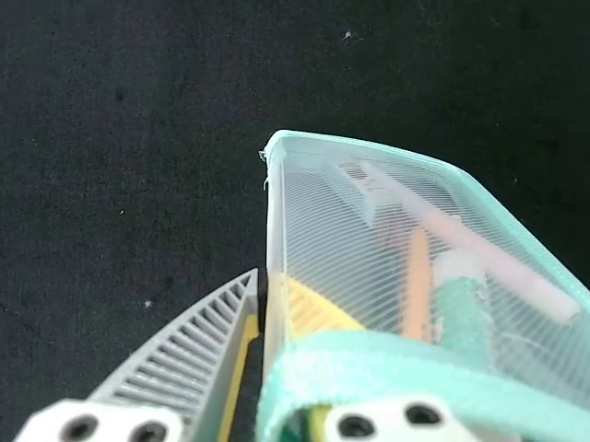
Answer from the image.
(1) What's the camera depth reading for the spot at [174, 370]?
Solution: ~3.5 in
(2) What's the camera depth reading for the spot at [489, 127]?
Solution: ~8.9 in
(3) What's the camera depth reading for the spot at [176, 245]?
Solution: ~9.3 in
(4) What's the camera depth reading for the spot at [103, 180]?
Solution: ~9.1 in
